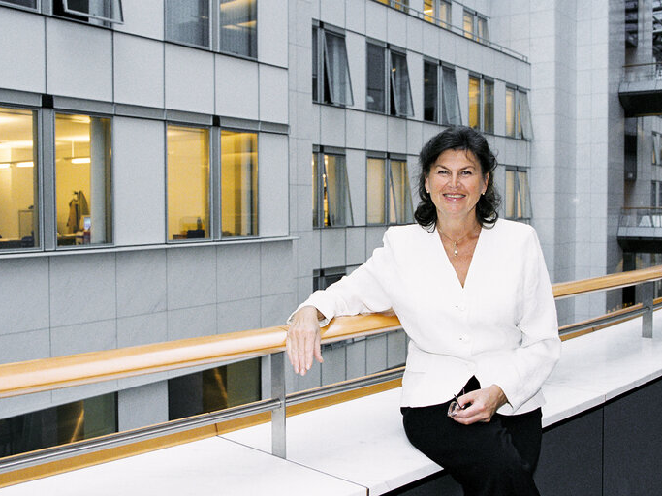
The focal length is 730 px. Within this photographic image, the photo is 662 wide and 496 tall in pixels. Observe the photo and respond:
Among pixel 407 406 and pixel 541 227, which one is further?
pixel 541 227

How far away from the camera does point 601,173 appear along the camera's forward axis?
3314 cm

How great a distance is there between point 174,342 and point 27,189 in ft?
34.0

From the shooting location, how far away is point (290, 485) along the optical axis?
8.55ft

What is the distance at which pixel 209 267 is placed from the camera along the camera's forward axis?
14.9 meters

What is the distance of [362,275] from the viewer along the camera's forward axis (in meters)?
3.05

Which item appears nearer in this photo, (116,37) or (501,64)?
(116,37)

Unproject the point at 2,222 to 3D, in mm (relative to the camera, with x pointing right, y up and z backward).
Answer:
(-5139, 402, -11489)

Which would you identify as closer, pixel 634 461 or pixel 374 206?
pixel 634 461

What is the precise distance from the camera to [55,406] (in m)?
12.2

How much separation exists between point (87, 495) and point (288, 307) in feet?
47.5

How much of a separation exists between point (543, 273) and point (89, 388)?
10804mm

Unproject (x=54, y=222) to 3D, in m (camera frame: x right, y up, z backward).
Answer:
(-4.58, 0.43, -12.17)

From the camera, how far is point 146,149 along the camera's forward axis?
1366 centimetres

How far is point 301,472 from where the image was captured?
2.74 meters

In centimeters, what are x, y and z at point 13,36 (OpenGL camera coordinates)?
(-496, 330, -1145)

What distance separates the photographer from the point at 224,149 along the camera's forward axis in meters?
15.5

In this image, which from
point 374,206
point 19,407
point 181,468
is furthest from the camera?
point 374,206

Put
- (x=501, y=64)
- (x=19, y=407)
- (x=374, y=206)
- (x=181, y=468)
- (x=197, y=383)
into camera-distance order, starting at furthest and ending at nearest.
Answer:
(x=501, y=64)
(x=374, y=206)
(x=197, y=383)
(x=19, y=407)
(x=181, y=468)

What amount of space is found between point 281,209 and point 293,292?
1.95m

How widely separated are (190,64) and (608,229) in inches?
956

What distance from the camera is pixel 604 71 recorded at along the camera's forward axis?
32.7 m

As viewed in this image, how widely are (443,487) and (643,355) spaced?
271cm
